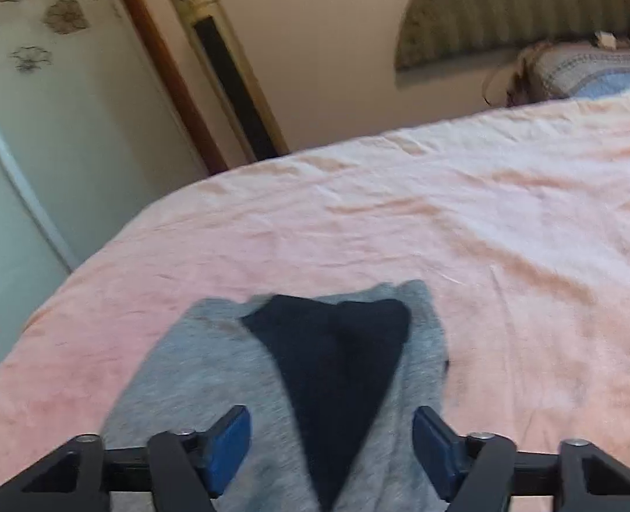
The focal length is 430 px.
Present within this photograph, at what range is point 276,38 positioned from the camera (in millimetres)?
1289

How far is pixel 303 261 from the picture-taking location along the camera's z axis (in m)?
0.400

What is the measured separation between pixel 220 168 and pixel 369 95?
626 millimetres

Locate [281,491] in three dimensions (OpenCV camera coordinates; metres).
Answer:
(-0.015, 0.100, 0.165)

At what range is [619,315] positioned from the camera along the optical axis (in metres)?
0.202

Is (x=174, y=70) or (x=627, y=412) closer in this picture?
(x=627, y=412)

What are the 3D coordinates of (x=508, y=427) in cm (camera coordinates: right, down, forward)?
(9.4, 8.1, 18.2)

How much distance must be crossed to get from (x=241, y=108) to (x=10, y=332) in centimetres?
87.0

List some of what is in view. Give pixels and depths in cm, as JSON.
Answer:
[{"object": "grey garment", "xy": [198, 389], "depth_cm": 23.9}, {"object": "navy panel", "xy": [337, 378], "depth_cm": 21.4}]

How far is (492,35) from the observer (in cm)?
108.8

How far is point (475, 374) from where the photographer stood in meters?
0.219

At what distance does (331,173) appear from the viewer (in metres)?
0.564

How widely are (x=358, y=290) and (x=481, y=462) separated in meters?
0.251

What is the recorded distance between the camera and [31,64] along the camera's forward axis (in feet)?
3.019

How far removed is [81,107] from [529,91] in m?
1.232

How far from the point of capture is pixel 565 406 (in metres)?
0.176

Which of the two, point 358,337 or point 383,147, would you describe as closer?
point 358,337

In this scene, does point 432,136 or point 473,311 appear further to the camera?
point 432,136
